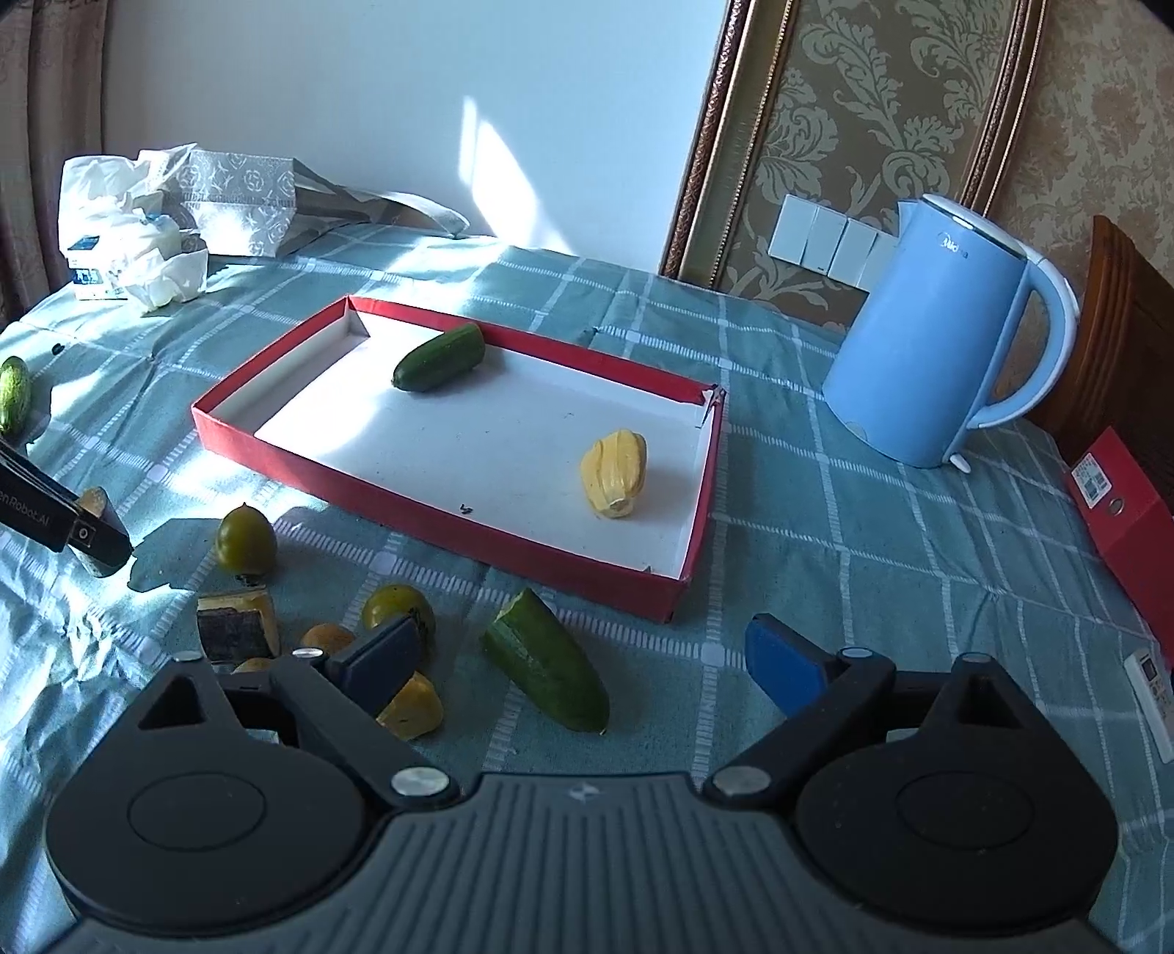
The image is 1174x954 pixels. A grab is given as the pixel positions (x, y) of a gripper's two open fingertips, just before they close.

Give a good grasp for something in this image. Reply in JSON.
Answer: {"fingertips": [[205, 576], [296, 535]]}

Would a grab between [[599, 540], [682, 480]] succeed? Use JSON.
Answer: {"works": false, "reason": "slips"}

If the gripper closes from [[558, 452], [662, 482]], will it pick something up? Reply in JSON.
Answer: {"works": true}

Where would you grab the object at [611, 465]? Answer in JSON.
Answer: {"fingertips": [[564, 479], [652, 492]]}

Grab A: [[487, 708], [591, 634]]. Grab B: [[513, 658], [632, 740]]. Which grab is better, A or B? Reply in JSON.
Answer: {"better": "A", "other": "finger_hits_object"}

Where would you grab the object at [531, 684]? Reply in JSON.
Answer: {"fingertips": [[506, 710], [589, 647]]}

